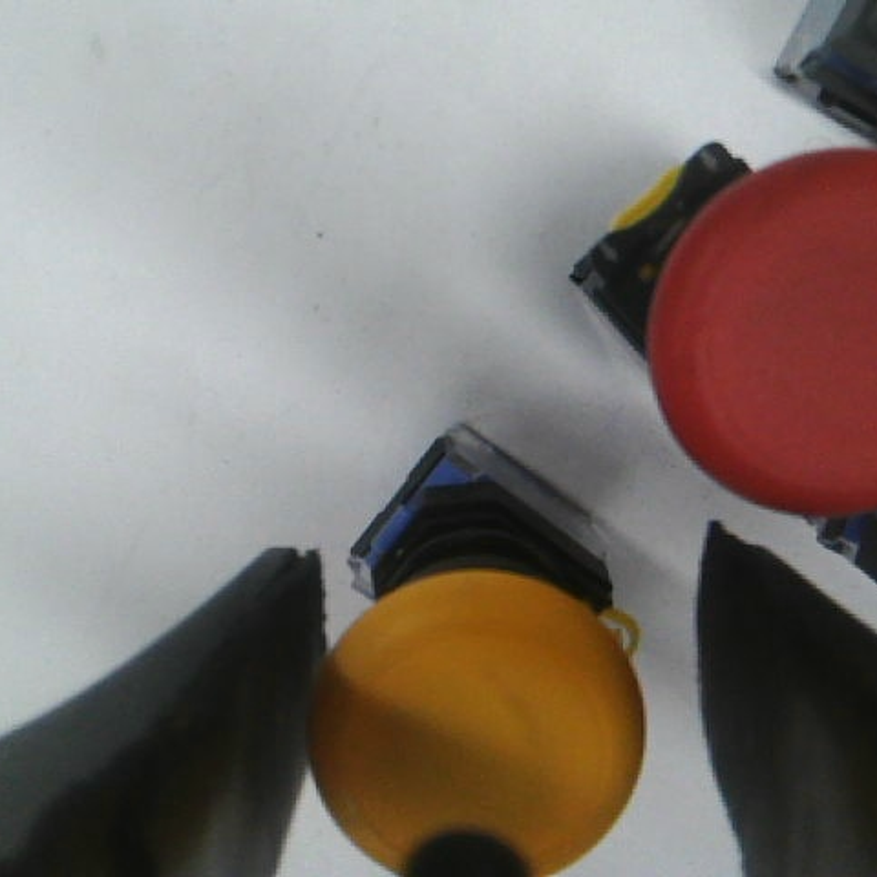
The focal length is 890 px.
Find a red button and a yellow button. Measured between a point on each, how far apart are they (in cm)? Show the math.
Red button: at (835, 320), depth ≈ 9.2 cm
Yellow button: at (479, 704), depth ≈ 9.8 cm
Gap in the image plane ≈ 5.5 cm
Depth gap = 9.8 - 9.2 = 0.6 cm
Straight-line distance = sqrt(gap in the image plane^2 + depth gap^2) = sqrt(5.5^2 + 0.6^2) = 5.5 cm
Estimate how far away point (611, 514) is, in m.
0.174
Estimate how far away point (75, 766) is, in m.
0.067
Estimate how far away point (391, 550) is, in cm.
13.9
